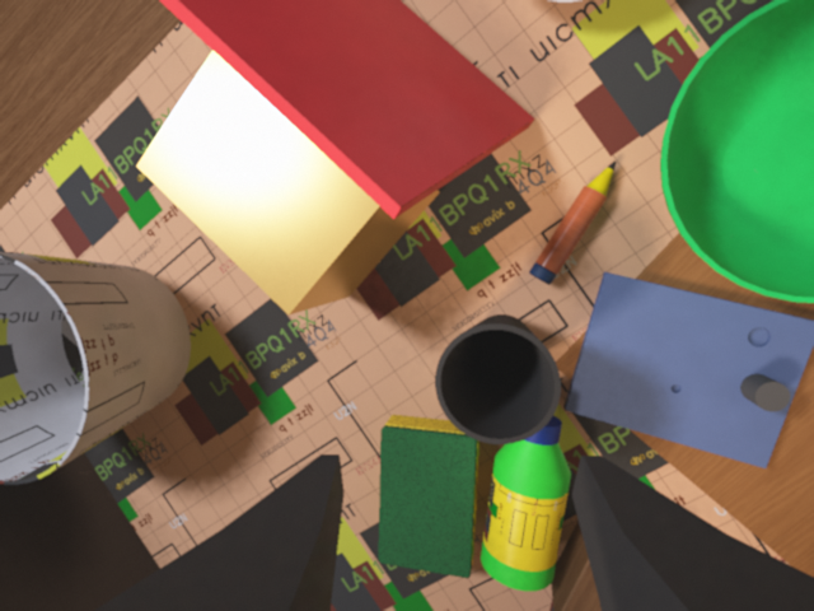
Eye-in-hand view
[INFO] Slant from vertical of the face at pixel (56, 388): 8 degrees
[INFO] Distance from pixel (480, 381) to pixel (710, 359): 15.3cm
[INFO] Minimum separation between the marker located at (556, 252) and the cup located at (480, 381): 3.1cm
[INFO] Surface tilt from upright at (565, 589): 1 degree
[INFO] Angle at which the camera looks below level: 76 degrees
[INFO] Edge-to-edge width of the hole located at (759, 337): 1.3cm
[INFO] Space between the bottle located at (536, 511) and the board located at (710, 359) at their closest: 1.0cm
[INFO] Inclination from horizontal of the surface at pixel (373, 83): 55 degrees
